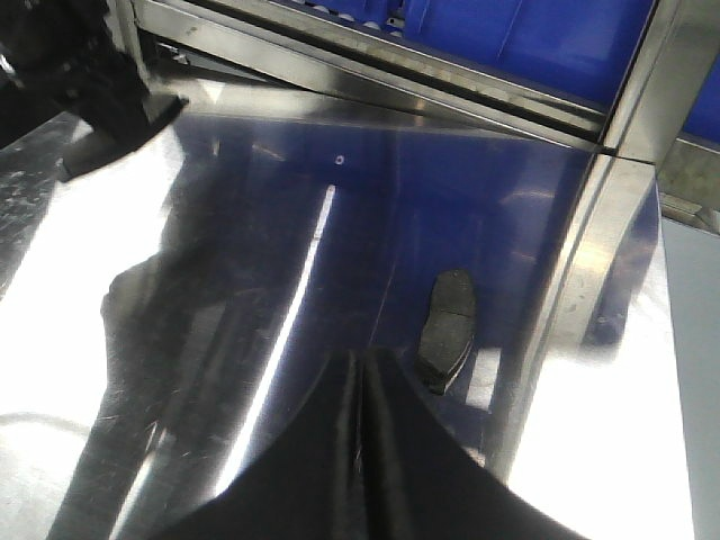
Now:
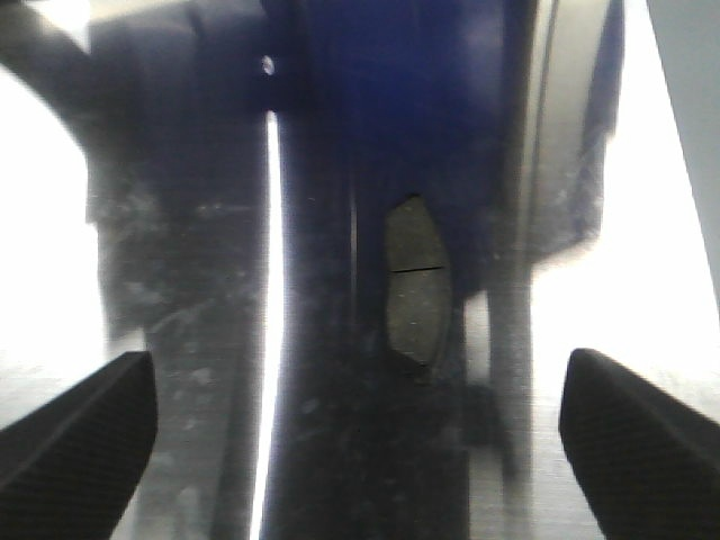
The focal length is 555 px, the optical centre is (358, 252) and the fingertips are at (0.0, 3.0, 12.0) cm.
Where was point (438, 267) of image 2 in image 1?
[470, 316]
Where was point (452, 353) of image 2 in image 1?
[463, 380]
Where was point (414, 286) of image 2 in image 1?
[448, 321]
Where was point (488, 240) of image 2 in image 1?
[512, 317]
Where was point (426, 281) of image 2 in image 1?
[458, 322]
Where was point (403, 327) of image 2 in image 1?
[432, 344]
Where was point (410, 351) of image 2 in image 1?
[433, 361]
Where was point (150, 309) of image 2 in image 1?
[238, 281]
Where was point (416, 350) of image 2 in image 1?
[439, 362]
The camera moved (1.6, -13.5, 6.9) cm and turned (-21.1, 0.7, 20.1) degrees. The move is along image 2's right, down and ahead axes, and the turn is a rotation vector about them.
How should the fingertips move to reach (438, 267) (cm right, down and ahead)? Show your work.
Match in image 1: (470, 316)
Lens distortion: small
With the camera's turn undone = (470, 316) rotated by (21.1, -0.7, -20.1) degrees = (446, 69)
Shift in y = 69 - 267 = -198 px
Pixels from centre = 69 - 252 = -183 px
Depth = (focal length * move down - pixels from centre * move ahead) / shift = (555 * (-13.5) - (-183) * 6.9) / (-198) = (-7492.5 - (-1262.7)) / (-198) = -6229.8 / (-198) = 31.5 cm
Right of the camera = (x - centre x) * depth / focal length = (438 - 358) * 31.5 / 555 = 4.5 cm
Down from the camera = (y - centre y) * depth / focal length = (267 - 252) * 31.5 / 555 = 0.9 cm
From the fingertips = (right, down, depth) - fingertips = (4.5, 0.9, 31.5) - (0.0, 3.0, 12.0) = (4.5, -2.1, 19.5) cm
Between the fingers? no
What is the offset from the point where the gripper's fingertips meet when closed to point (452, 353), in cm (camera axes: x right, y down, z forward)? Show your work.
Match in image 1: (463, 380)
Lens distortion: small
With the camera's turn undone = (463, 380) rotated by (21.1, -0.7, -20.1) degrees = (457, 134)
Shift in y = 134 - 353 = -219 px
Pixels from centre = 134 - 252 = -118 px
Depth = (focal length * move down - pixels from centre * move ahead) / shift = (555 * (-13.5) - (-118) * 6.9) / (-219) = (-7492.5 - (-814.2)) / (-219) = -6678.3 / (-219) = 30.5 cm
Right of the camera = (x - centre x) * depth / focal length = (452 - 358) * 30.5 / 555 = 5.2 cm
Down from the camera = (y - centre y) * depth / focal length = (353 - 252) * 30.5 / 555 = 5.6 cm
From the fingertips = (right, down, depth) - fingertips = (5.2, 5.6, 30.5) - (0.0, 3.0, 12.0) = (5.2, 2.6, 18.5) cm
Between the fingers? no
